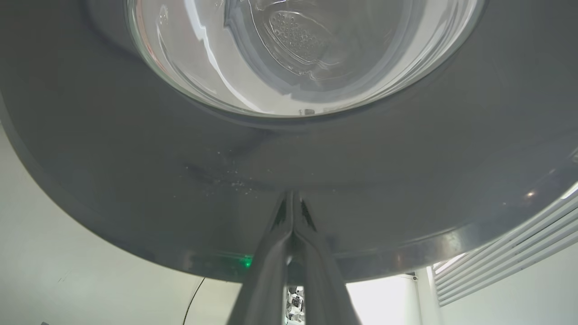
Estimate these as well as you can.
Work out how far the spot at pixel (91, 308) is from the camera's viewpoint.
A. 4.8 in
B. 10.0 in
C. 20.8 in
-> C.
